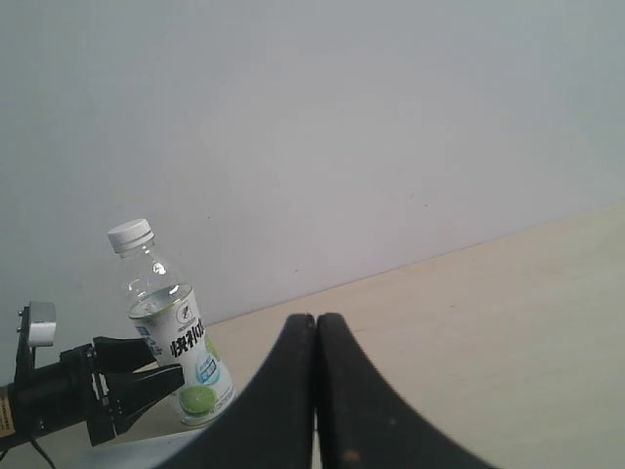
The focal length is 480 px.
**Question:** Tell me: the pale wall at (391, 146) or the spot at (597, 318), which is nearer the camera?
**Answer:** spot at (597, 318)

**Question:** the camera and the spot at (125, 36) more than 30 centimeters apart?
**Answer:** Yes

